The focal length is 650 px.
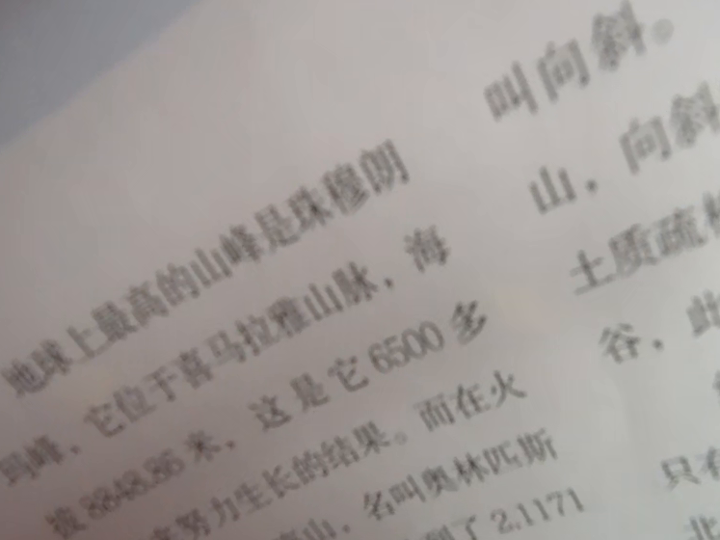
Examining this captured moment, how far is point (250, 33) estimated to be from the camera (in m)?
0.069

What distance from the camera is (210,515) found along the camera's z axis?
86mm

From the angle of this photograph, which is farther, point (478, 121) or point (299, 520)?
point (299, 520)

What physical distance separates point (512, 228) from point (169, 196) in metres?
0.037

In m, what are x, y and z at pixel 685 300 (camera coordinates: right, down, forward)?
(0.035, 0.003, 0.065)

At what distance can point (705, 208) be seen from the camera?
6.2 cm

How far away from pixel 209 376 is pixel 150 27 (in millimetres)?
36

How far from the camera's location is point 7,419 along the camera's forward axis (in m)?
0.086

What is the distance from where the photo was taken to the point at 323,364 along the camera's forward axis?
0.078 meters

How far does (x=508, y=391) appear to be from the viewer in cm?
7.5

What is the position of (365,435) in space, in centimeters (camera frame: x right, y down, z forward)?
(0.1, 1.9, 8.0)

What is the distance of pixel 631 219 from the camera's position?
0.064m

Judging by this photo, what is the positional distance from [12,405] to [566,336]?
2.66 inches

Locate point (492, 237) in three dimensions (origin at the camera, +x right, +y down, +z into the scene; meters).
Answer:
(0.014, -0.003, 0.068)

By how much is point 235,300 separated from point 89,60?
27mm

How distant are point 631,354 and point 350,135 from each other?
0.038m

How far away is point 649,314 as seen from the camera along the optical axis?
2.63 inches

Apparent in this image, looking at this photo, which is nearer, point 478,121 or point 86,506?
point 478,121

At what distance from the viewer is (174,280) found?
0.258 ft

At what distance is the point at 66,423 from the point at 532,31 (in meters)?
0.069
